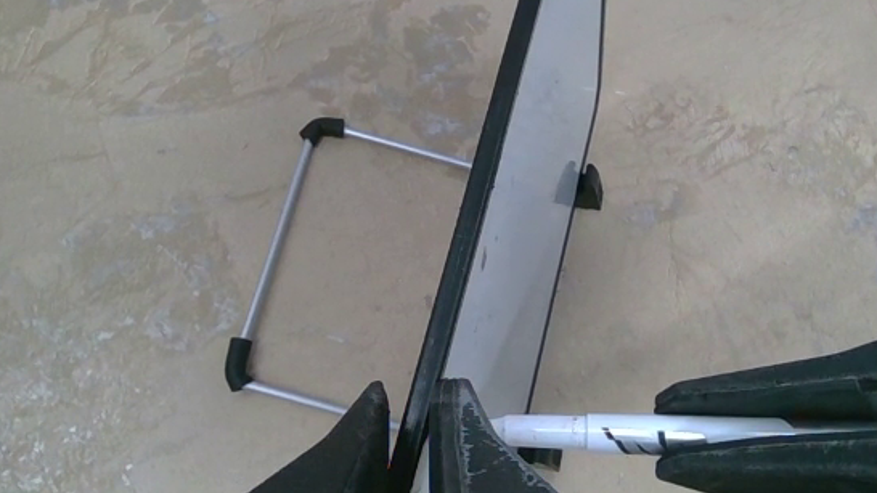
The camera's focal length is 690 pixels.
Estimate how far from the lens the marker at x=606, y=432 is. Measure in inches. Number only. 6.8
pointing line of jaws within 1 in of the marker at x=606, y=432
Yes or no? no
